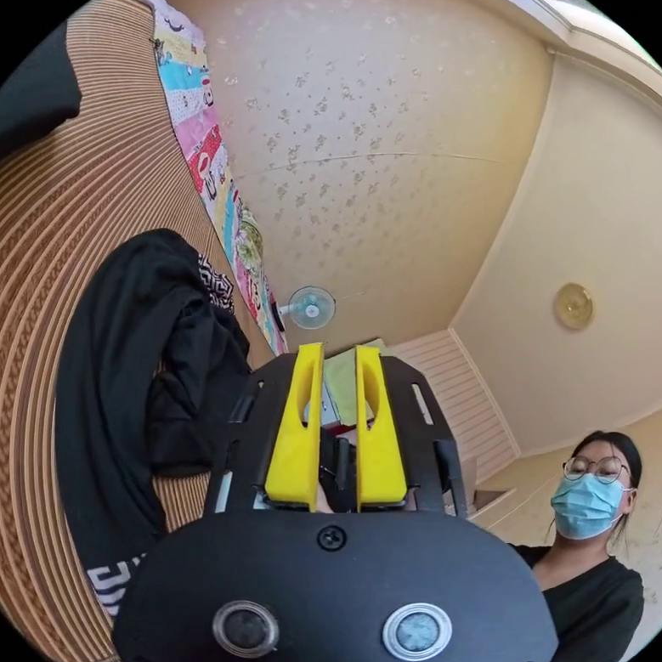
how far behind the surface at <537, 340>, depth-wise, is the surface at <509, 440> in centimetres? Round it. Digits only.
55
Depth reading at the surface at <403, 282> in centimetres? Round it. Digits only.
253
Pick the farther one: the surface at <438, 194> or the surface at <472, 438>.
surface at <472, 438>
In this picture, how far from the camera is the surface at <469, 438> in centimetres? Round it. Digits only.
279
